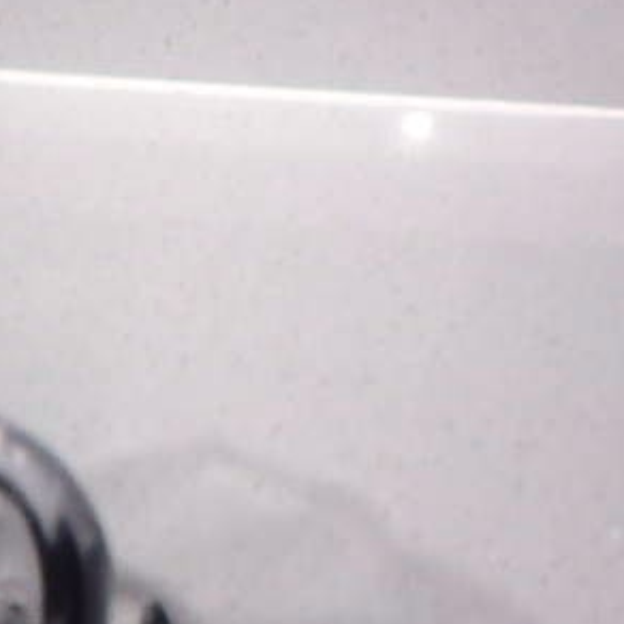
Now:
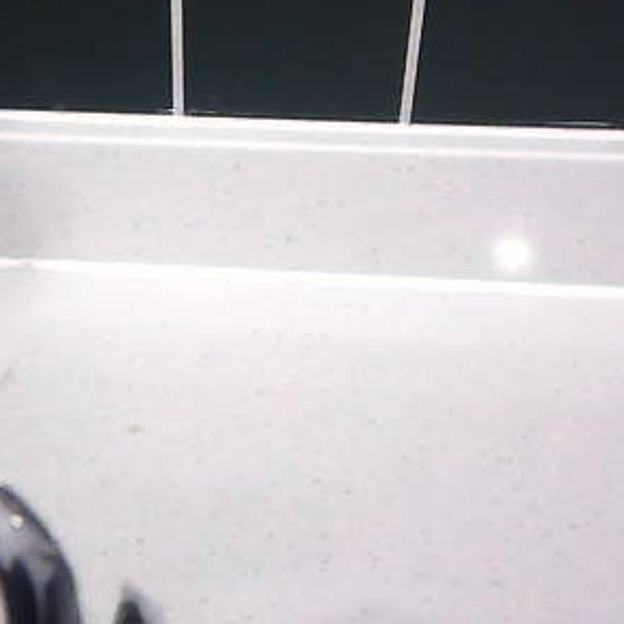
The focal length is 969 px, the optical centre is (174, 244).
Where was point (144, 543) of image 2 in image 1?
out of view
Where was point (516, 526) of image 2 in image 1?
[391, 330]
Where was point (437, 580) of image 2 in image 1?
[303, 382]
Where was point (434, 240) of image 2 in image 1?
[325, 46]
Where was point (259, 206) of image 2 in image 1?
[134, 2]
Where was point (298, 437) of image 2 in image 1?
[164, 243]
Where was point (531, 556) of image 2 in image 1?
[404, 359]
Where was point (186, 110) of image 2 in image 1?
out of view
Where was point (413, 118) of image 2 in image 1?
out of view
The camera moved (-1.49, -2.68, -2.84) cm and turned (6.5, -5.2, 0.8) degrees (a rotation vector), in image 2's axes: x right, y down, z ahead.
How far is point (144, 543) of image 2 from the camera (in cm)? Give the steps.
In image 1: out of view, so can't triangulate
Depth ~ 24.5 cm
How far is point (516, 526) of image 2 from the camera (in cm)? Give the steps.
In image 1: (391, 330)
Lens distortion: small
Corrected for the turn = (391, 330) rotated by (-6.5, 5.2, -0.8) degrees = (492, 442)
Disparity in y = 442 - 526 = -84 px
Pixels from centre = 442 - 244 = 198 px
Depth = (focal length * move down - pixels from centre * move ahead) / disparity = (969 * (-2.68) - 198 * (-2.84)) / (-84) = (-2596.92 - (-562.32)) / (-84) = -2034.6 / (-84) = 24.2 cm
